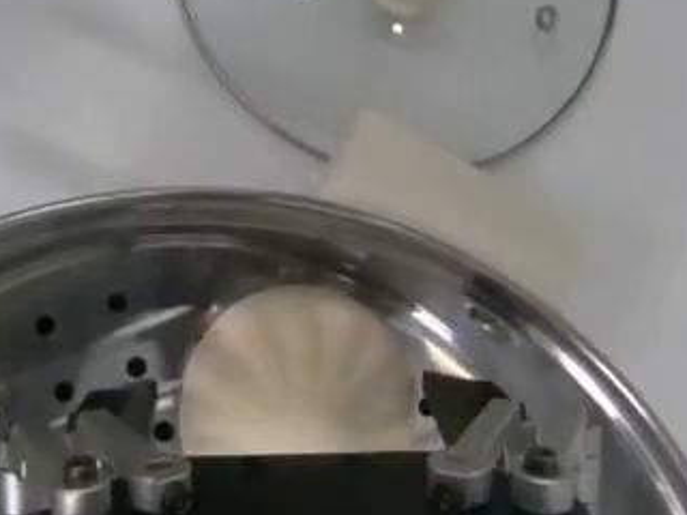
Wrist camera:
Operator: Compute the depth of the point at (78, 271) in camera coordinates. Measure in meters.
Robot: 0.241
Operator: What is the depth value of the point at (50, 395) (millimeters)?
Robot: 246
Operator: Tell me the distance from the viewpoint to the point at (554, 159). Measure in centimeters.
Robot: 45.1
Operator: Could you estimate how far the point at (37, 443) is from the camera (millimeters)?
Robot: 156
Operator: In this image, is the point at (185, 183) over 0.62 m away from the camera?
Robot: no
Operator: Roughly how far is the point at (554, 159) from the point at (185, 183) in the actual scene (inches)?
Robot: 9.0
